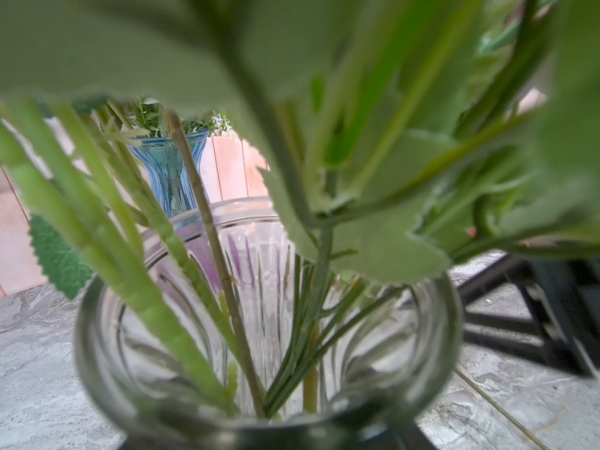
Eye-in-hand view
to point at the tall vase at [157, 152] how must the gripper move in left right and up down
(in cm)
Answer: Left 12.8 cm, then up 3.5 cm
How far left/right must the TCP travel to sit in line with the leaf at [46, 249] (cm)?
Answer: Left 5.4 cm
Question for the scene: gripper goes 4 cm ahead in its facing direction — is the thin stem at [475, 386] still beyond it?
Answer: Yes
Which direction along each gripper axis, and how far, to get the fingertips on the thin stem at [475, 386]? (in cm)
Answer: Right 20.0 cm, then down 15.4 cm, then forward 9.8 cm
